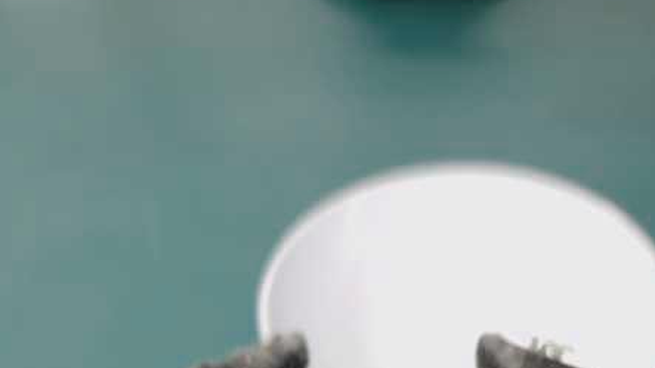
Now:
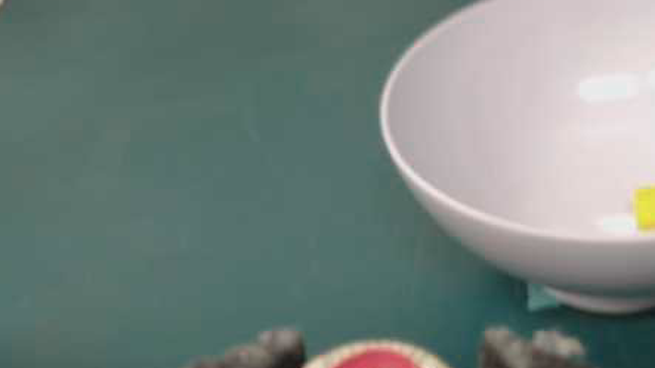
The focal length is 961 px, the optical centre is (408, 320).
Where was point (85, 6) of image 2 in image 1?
[10, 76]
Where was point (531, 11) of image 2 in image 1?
[415, 191]
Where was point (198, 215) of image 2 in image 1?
[102, 335]
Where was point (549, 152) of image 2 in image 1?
[420, 318]
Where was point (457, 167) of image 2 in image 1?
[335, 336]
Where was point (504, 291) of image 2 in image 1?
out of view
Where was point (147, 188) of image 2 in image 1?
[56, 299]
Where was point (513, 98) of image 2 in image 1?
[393, 267]
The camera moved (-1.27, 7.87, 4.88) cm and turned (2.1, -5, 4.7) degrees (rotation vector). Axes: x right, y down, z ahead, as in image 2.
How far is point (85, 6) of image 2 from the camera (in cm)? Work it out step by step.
Same point in image 1: (10, 76)
Lens distortion: small
Without the rotation = (10, 76) rotated by (-2.1, 5, -4.7) degrees = (91, 149)
Parallax in y = 149 − 6 = 143 px
Pixels from centre = 149 − 320 = -171 px
Depth = (focal length × move down − pixels from centre × move ahead) / parallax = (961 × 7.87 − (-171) × 4.88) / 143 = (7563.07 − (-834.48)) / 143 = 8397.55 / 143 = 58.7 cm
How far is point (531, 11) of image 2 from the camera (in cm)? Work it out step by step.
Same point in image 1: (415, 191)
Lens distortion: small
Without the rotation = (415, 191) rotated by (-2.1, 5, -4.7) degrees = (490, 223)
Parallax in y = 223 − 11 = 212 px
Pixels from centre = 223 − 320 = -97 px
Depth = (focal length × move down − pixels from centre × move ahead) / parallax = (961 × 7.87 − (-97) × 4.88) / 212 = (7563.07 − (-473.36)) / 212 = 8036.43 / 212 = 37.9 cm
